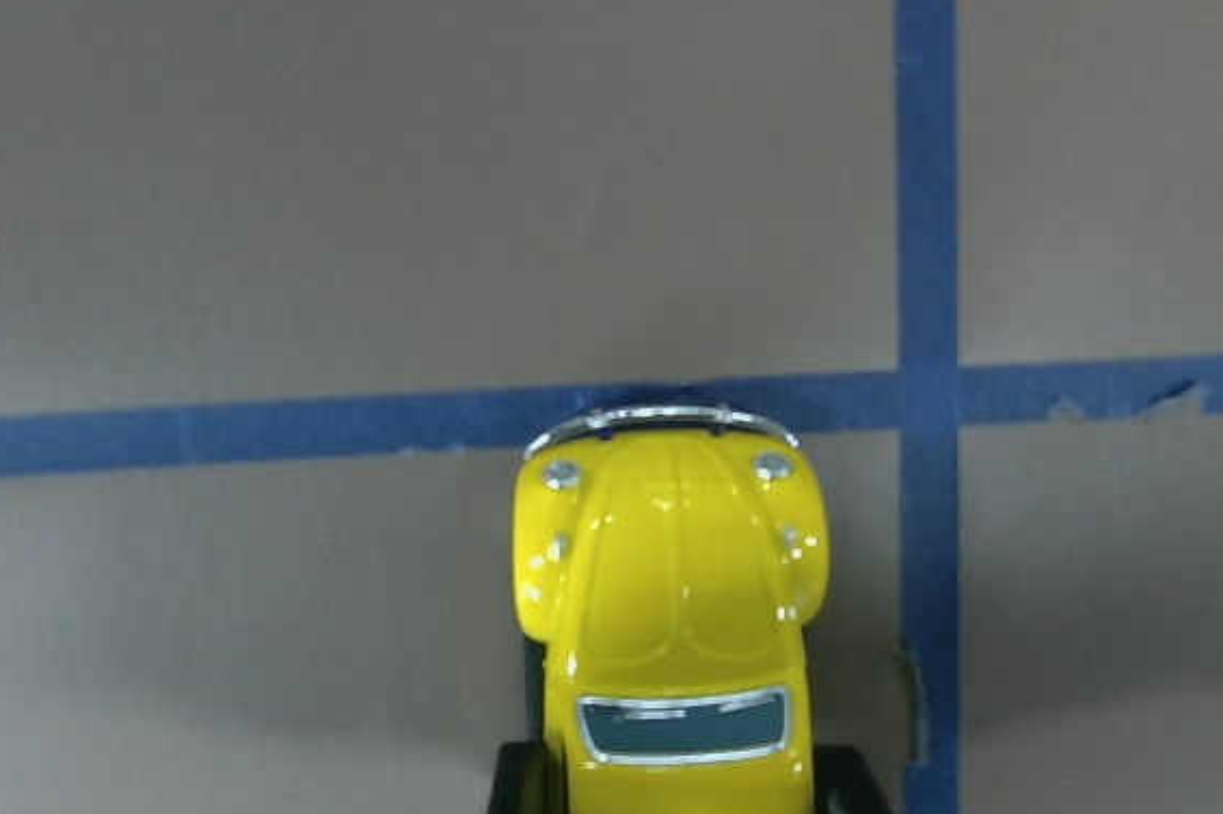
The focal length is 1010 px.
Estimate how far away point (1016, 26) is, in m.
0.160
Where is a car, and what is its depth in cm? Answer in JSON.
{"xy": [668, 523], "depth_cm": 14.1}
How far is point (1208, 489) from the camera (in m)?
0.174
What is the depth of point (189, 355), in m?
0.165
